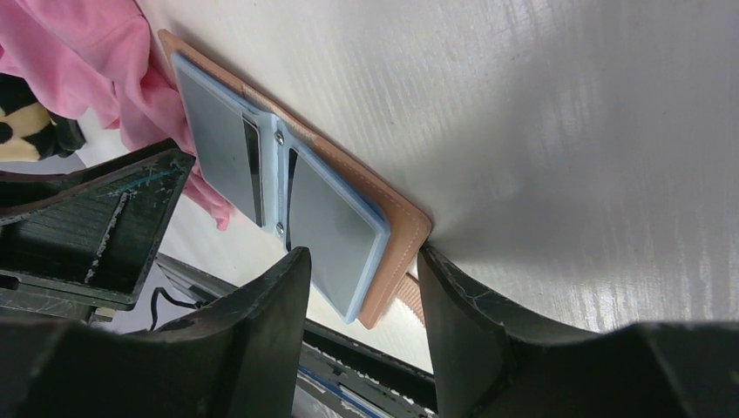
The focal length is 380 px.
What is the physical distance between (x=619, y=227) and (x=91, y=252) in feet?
0.75

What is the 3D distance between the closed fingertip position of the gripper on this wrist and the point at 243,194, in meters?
0.10

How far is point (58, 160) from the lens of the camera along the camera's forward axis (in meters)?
0.54

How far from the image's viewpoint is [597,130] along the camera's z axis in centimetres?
8.5

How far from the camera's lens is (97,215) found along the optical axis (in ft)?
0.62

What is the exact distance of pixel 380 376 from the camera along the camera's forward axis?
27.2cm

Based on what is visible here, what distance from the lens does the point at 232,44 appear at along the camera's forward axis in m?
0.16

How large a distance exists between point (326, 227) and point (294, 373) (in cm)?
6.7

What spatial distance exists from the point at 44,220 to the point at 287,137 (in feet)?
0.42

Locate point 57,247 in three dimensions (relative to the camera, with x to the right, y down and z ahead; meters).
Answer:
(-0.154, 0.019, 0.185)

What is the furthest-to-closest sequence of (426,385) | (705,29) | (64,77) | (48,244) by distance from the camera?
(64,77) > (426,385) > (48,244) > (705,29)

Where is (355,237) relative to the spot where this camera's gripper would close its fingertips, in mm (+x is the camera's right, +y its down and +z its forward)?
(-3, -6, 5)

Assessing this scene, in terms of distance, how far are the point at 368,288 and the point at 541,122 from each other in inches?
4.31

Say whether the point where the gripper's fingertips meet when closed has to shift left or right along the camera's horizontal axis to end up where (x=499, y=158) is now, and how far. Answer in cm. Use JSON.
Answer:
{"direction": "right", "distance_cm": 3.9}

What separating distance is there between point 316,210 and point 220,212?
148 mm

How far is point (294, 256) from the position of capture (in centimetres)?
12.8

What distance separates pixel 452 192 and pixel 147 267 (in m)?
0.17

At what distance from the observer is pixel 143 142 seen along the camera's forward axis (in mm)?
257

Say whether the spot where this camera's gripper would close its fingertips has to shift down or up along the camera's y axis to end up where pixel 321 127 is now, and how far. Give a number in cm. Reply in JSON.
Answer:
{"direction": "up", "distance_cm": 5.0}

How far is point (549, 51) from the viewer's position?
0.08m

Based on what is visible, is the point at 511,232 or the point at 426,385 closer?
the point at 511,232

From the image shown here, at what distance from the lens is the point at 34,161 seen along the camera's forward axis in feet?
1.57

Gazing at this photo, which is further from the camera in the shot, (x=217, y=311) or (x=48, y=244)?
(x=48, y=244)

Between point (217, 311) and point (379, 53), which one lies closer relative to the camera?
point (217, 311)

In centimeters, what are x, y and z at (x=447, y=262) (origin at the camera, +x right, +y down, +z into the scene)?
(2.5, 1.7, 12.0)

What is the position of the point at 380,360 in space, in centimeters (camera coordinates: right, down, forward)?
(0.9, 10.1, 25.4)

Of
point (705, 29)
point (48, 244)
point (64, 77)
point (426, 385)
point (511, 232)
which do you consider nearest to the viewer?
point (705, 29)
